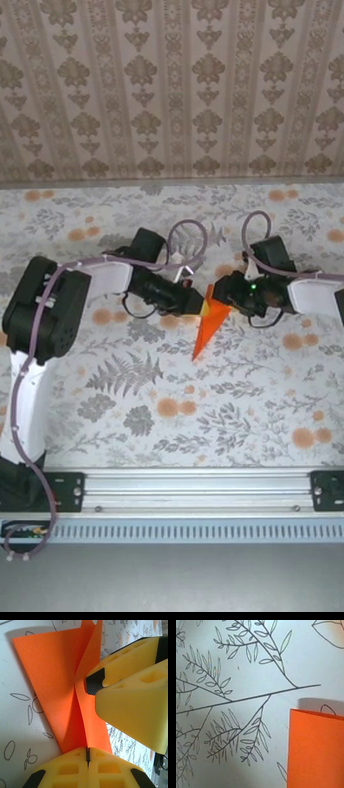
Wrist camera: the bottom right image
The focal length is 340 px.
How far into the scene is point (x=225, y=718), counting from the camera? I need it in centimetres.
About 14.7 centimetres

How far into the scene is point (x=304, y=630), counting from the camera? I need it in centimetres.
About 10.8 centimetres

How far into the scene is point (x=292, y=650), counting from the camera? I need it in centimetres.
About 11.3 centimetres

How far into the scene is point (x=264, y=656), counting from the camera? I need it in centimetres.
About 12.4 centimetres

How far into the scene is point (x=235, y=771), counting from the camera? I need it in centimetres.
About 14.5 centimetres

